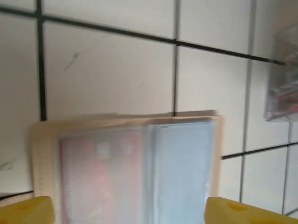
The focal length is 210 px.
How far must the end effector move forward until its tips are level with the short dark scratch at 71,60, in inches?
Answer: About 2.4 in.
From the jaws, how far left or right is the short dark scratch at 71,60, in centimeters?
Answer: Around 3.4 cm to the left.
